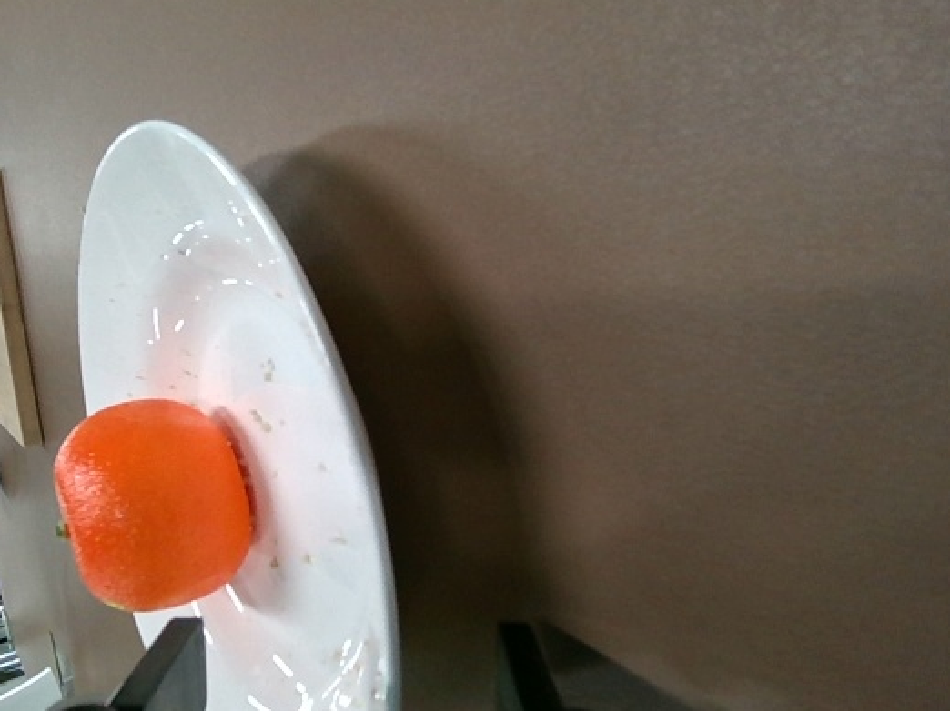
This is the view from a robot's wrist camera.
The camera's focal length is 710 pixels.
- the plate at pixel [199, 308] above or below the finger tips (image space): above
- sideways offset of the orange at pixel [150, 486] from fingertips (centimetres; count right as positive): -7
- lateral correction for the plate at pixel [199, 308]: left
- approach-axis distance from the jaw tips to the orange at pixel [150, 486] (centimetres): 7
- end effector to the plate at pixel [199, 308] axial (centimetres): 10
